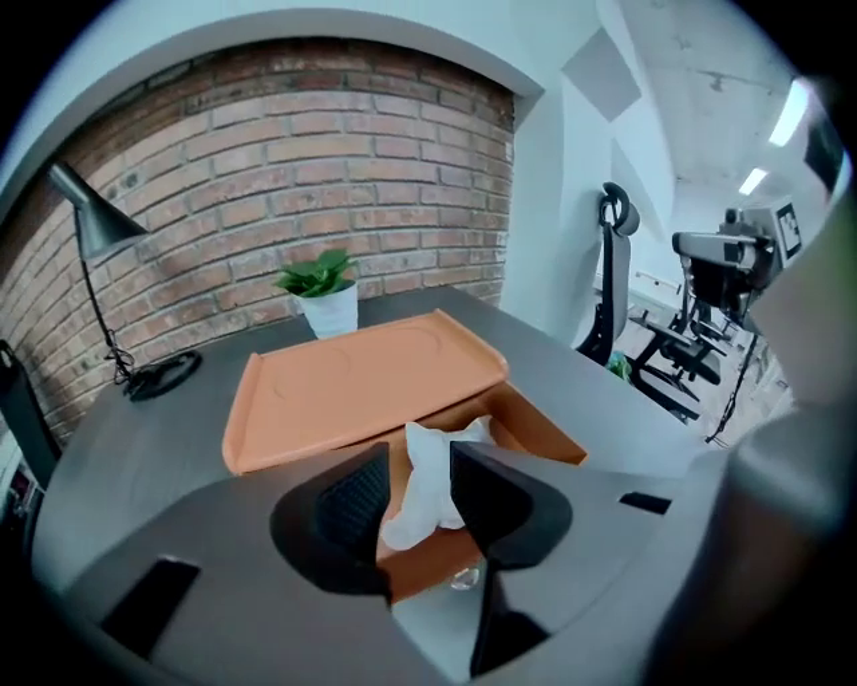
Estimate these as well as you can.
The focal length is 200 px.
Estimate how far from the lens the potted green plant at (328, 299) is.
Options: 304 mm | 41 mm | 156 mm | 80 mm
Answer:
304 mm
